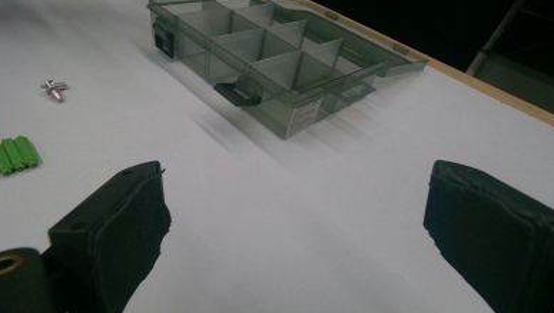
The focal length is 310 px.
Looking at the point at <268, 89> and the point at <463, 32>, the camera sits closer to the point at <268, 89>.
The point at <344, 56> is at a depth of 32 centimetres.
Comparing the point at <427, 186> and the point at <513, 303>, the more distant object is the point at <427, 186>.
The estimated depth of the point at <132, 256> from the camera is 7 centimetres.
